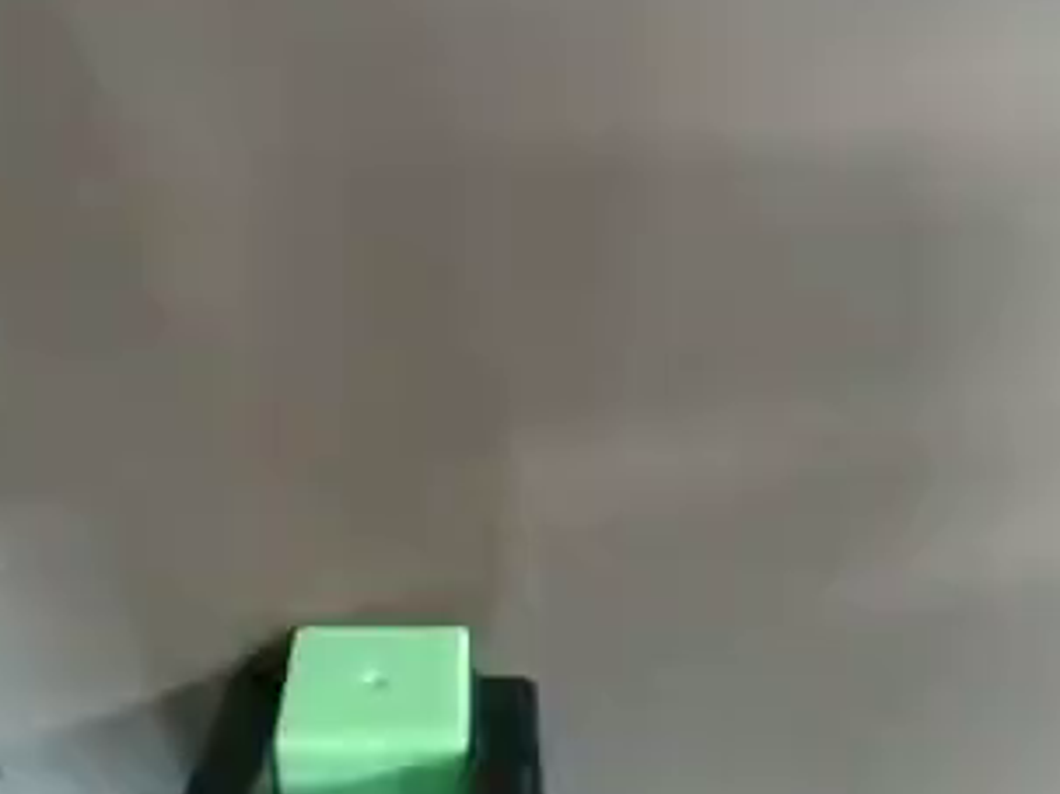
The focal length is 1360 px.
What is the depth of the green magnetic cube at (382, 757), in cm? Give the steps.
Physical size: about 1.8 cm
Opposite edges: (278, 757), (467, 757)
Apparent size = 467 - 278 = 189 px
Distance = focal length * physical size / apparent size = 1360 * 1.8 / 189 = 13.0 cm
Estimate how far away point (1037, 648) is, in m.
0.169
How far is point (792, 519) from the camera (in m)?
0.155
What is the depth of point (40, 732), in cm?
15.1
